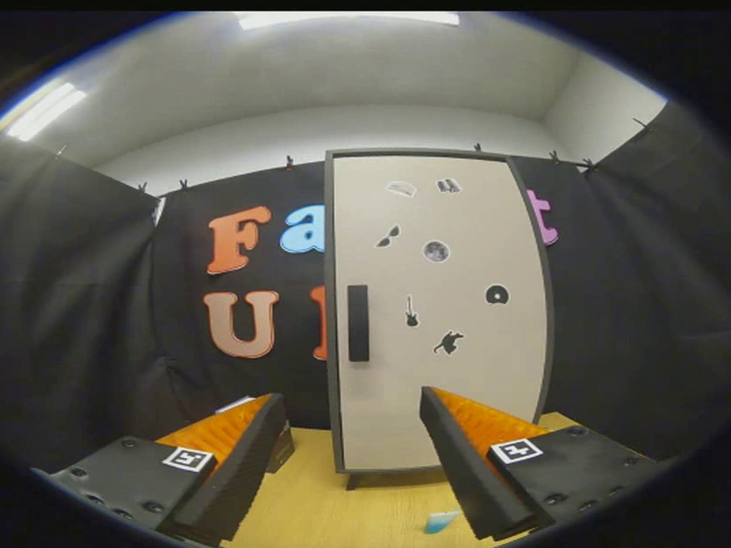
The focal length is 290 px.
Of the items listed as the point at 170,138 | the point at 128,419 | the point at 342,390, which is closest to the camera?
the point at 342,390

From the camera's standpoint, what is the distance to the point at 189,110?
6.866ft

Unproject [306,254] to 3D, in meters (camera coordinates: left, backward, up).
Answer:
(0.214, -1.054, 0.083)

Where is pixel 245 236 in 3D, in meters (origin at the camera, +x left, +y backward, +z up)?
(0.480, -1.107, 0.183)

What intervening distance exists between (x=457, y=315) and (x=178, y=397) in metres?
1.16

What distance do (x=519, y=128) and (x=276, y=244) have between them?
3211 millimetres

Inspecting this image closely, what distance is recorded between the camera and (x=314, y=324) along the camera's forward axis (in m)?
0.98

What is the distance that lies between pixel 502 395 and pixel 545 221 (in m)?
0.87

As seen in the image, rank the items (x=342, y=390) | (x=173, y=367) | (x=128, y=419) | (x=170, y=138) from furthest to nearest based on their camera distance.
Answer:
1. (x=170, y=138)
2. (x=173, y=367)
3. (x=128, y=419)
4. (x=342, y=390)

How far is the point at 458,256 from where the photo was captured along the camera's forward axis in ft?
1.81

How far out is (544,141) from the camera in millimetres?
2616

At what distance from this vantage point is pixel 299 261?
3.431 feet

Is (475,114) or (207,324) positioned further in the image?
(475,114)

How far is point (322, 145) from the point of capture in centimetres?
246.1

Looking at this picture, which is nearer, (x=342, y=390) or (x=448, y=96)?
(x=342, y=390)

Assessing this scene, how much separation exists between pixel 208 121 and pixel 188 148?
0.40m

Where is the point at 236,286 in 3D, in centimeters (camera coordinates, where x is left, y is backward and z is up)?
(49.8, -105.1, -4.7)

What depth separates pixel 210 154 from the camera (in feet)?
7.78

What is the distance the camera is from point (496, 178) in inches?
23.37

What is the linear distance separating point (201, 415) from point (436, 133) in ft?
10.32

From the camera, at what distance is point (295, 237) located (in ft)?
3.54

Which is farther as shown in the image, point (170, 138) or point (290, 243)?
point (170, 138)

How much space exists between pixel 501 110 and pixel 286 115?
2416 mm
